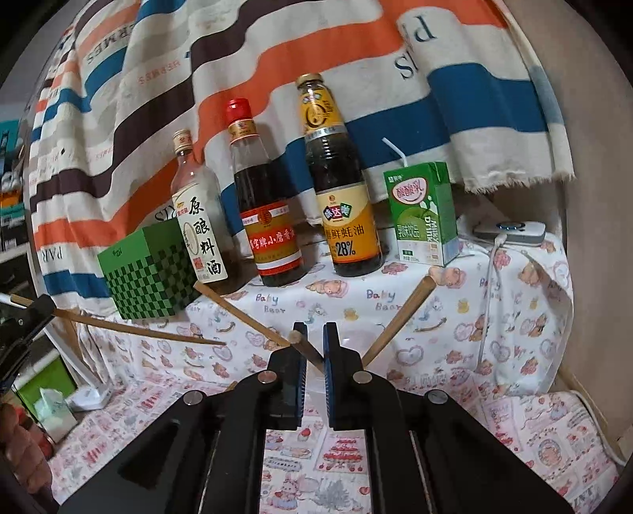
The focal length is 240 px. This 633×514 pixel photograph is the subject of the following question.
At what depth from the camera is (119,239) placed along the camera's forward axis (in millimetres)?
378

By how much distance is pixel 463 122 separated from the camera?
0.152m

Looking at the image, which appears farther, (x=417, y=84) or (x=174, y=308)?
(x=174, y=308)

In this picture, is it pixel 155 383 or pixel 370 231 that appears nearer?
pixel 370 231

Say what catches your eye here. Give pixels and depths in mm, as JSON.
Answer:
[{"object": "green box", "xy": [152, 273], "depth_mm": 281}]

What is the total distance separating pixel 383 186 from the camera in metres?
0.287

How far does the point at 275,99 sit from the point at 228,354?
359 mm

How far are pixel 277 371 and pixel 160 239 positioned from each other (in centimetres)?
30.2

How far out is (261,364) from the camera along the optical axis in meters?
0.320

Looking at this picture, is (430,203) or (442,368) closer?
(430,203)

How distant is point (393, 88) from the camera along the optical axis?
229mm

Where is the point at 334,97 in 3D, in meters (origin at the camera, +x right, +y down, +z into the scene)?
(0.021, -0.206, 0.243)

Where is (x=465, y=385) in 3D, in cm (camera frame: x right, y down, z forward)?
(17.6, 14.1, 22.3)

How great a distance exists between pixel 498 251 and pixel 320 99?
259 mm

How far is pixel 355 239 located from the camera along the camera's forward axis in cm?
25.5

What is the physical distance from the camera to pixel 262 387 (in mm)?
73

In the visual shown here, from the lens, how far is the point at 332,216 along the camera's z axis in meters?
0.256

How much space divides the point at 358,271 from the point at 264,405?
213mm
